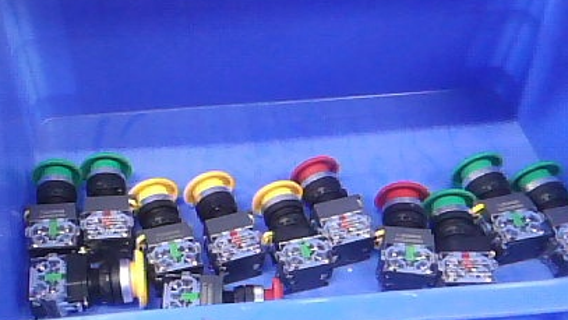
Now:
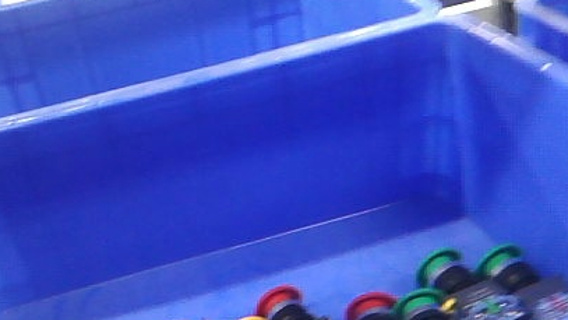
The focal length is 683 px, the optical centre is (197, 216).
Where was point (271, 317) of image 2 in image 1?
[305, 185]
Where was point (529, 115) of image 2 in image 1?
out of view
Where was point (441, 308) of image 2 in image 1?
[469, 210]
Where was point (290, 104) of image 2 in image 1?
out of view
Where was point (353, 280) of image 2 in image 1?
[391, 161]
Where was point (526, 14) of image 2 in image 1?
out of view
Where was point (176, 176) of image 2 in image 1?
[243, 21]
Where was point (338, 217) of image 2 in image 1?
[390, 92]
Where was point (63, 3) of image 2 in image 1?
out of view
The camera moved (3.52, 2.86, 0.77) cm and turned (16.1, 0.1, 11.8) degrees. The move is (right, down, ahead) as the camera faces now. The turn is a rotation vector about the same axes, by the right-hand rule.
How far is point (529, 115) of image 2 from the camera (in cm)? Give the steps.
Same point in image 1: out of view, so can't triangulate
Depth by eye ≈ 45.4 cm
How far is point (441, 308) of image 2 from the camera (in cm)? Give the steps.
Same point in image 1: (469, 210)
Lens distortion: small
Without the rotation = (469, 210) rotated by (-16.1, -0.1, -11.8) degrees = (488, 347)
Parallax in x = 488 - 441 = 47 px
Pixels from centre = 488 - 197 = 291 px
Depth = (focal length · move right - pixels from centre · move ahead) / parallax = (683 · 3.52 - 291 · 0.77) / 47 = (2404.16 - 224.07) / 47 = 2180.09 / 47 = 46.4 cm
